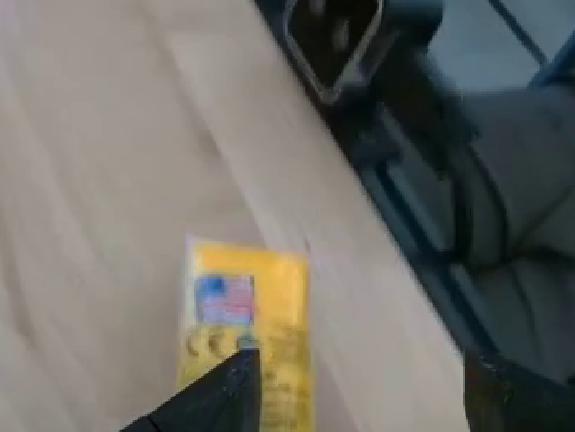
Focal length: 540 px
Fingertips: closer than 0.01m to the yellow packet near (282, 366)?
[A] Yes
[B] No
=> [B]
